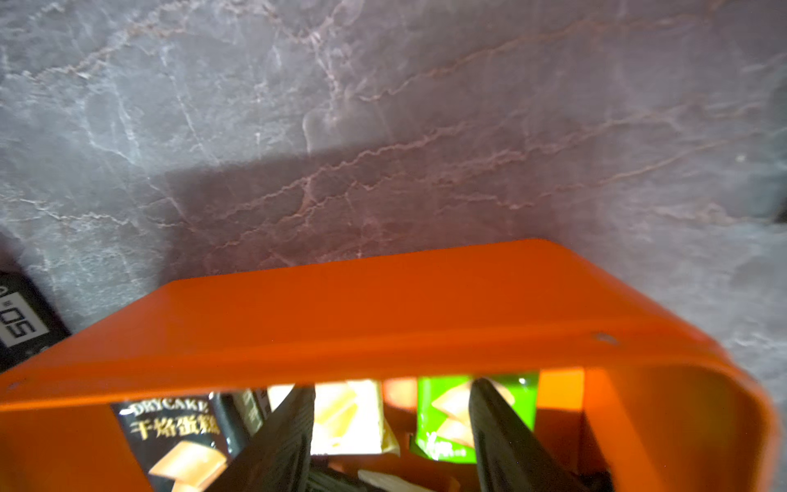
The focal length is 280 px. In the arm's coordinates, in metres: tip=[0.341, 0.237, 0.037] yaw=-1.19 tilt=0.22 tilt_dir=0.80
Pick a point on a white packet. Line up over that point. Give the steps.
White packet: pixel (344, 417)
Where the gripper would land: (395, 350)
Gap right in the picture ≈ -0.017 m
Gap up in the picture ≈ -0.017 m
Picture right, in the arm's axes = (cos(yaw), sin(yaw)) = (cos(-1.19), sin(-1.19)) = (0.372, -0.928)
Picture up, in the arm's axes = (-sin(yaw), cos(yaw)) = (0.928, 0.372)
Move = gap right × picture right + gap up × picture up = -0.017 × (0.372, -0.928) + (-0.017) × (0.928, 0.372) = (-0.022, 0.009) m
Goal = tip + move = (0.341, 0.237) + (-0.022, 0.009) = (0.319, 0.246) m
Distance to move = √((-0.022)² + 0.009²) = 0.024 m
Already lined up (within 0.02 m)? 0.024 ≥ 0.02, so no
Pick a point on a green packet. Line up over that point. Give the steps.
Green packet: pixel (447, 413)
Where the gripper would land: (395, 350)
Gap right in the picture ≈ 0.022 m
Gap up in the picture ≈ -0.017 m
Picture right, in the arm's axes = (cos(yaw), sin(yaw)) = (cos(-1.19), sin(-1.19)) = (0.372, -0.928)
Picture up, in the arm's axes = (-sin(yaw), cos(yaw)) = (0.928, 0.372)
Move = gap right × picture right + gap up × picture up = 0.022 × (0.372, -0.928) + (-0.017) × (0.928, 0.372) = (-0.008, -0.027) m
Goal = tip + move = (0.341, 0.237) + (-0.008, -0.027) = (0.333, 0.210) m
Distance to move = √((-0.008)² + (-0.027)²) = 0.028 m
Already lined up (within 0.02 m)? 0.028 ≥ 0.02, so no
